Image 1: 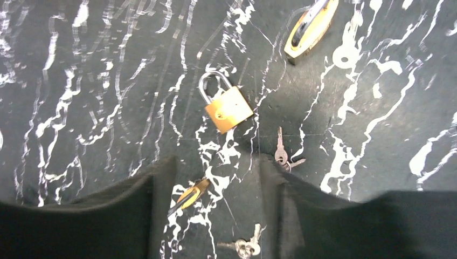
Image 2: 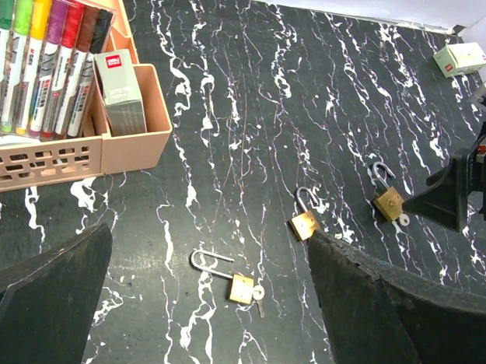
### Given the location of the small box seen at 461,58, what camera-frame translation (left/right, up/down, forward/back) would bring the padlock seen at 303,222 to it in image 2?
0.389 m right, then 0.311 m up, then 0.232 m forward

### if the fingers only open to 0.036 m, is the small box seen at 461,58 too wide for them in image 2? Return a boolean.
true

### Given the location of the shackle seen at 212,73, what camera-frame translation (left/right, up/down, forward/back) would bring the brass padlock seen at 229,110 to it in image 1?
0.017 m left, then 0.036 m up, then 0.007 m forward

